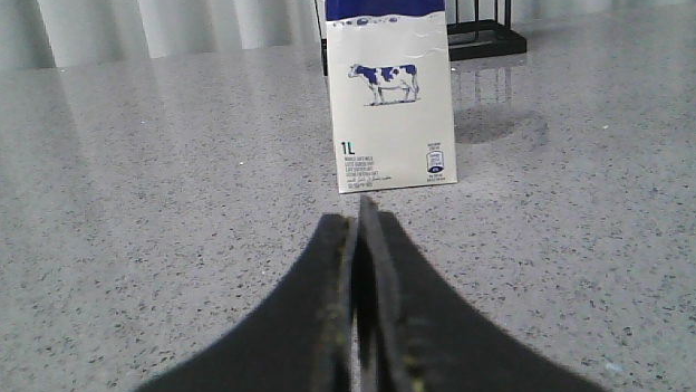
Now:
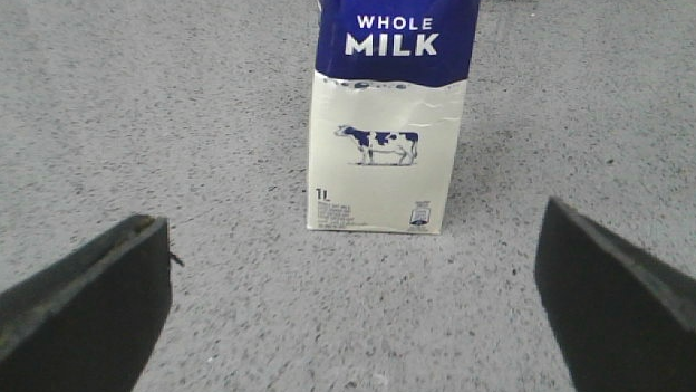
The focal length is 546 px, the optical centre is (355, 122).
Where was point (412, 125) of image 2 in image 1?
[408, 57]
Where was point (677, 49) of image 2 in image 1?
[654, 62]
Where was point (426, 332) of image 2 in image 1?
[453, 236]
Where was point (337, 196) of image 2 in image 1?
[359, 145]
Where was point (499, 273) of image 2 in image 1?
[514, 197]
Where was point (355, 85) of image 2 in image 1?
[357, 22]
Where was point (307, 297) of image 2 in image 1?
hidden
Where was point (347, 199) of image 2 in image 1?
[368, 147]
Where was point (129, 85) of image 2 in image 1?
[180, 138]
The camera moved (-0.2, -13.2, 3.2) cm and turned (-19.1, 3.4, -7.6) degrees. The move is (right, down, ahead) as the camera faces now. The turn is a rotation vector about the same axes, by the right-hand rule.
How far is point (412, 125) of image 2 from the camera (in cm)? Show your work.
Match in image 1: (408, 57)
Lens distortion: small
With the camera's turn undone = (408, 57) rotated by (19.1, -3.4, 7.6) degrees = (401, -135)
Disparity in y = -135 - 125 = -260 px
Pixels from centre = -135 - 122 = -257 px
Depth = (focal length × move down - pixels from centre × move ahead) / disparity = (546 × (-13.2) - (-257) × 3.2) / (-260) = (-7207.2 - (-822.4)) / (-260) = -6384.8 / (-260) = 24.6 cm
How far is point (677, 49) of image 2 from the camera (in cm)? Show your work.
Match in image 1: (654, 62)
Lens distortion: small
With the camera's turn undone = (654, 62) rotated by (19.1, -3.4, 7.6) degrees = (654, -89)
Disparity in y = -89 - 49 = -138 px
Pixels from centre = -89 - 122 = -211 px
Depth = (focal length × move down - pixels from centre × move ahead) / disparity = (546 × (-13.2) - (-211) × 3.2) / (-138) = (-7207.2 - (-675.2)) / (-138) = -6532 / (-138) = 47.3 cm
